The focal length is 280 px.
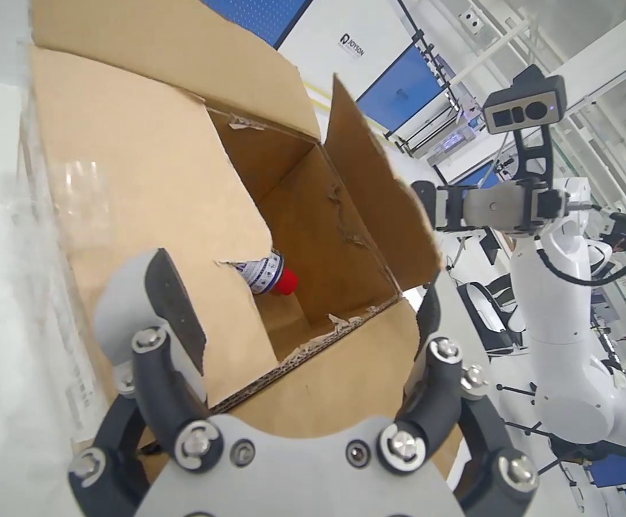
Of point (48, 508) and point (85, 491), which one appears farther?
point (48, 508)

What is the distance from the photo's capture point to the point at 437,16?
16.999 ft

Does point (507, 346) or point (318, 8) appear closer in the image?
point (318, 8)

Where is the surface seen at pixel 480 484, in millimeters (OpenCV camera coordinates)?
(41, 56, 65)

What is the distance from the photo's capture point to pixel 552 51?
16.741 feet

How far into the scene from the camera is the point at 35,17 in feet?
0.46

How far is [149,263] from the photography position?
0.09 m

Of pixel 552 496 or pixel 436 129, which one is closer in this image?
pixel 552 496

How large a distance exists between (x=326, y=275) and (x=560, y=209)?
0.847 ft

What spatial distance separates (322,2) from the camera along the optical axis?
6.558 feet

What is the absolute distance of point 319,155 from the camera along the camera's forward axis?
0.38 meters

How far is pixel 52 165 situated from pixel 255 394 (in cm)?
15.4

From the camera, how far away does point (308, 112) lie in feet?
1.23

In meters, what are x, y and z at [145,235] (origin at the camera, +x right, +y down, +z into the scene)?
(-0.091, -0.013, 0.144)

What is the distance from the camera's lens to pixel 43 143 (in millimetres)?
124

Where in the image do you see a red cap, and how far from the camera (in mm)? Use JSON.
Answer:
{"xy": [286, 283], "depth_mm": 368}

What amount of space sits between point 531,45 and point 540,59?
0.35 metres

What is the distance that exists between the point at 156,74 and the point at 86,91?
6.5 cm
